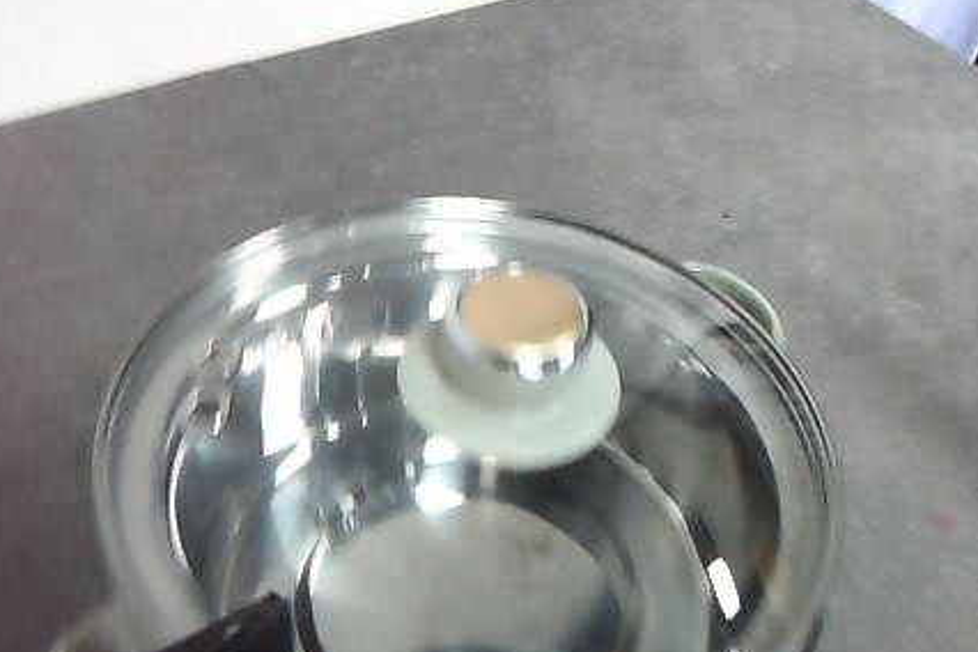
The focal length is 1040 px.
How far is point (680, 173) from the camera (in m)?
0.719
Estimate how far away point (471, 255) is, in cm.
42.1
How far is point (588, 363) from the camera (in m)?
0.330
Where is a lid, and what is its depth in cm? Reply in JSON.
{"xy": [480, 515], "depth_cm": 45.8}
